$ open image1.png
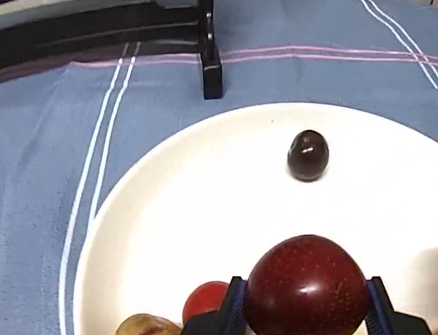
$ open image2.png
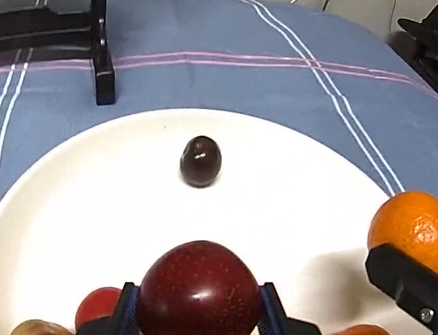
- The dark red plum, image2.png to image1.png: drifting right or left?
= right
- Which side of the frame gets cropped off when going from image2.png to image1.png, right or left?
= right
